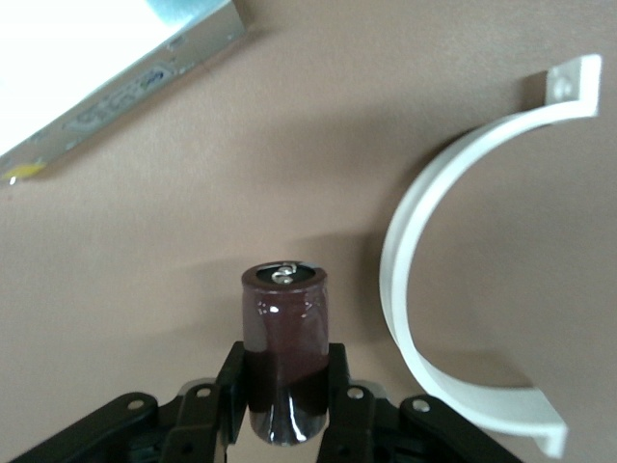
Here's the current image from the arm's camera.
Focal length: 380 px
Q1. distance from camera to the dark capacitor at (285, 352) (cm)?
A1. Around 12.2 centimeters.

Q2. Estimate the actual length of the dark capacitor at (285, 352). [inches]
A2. Around 2.5 inches.

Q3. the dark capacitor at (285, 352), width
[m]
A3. Around 0.029 meters.

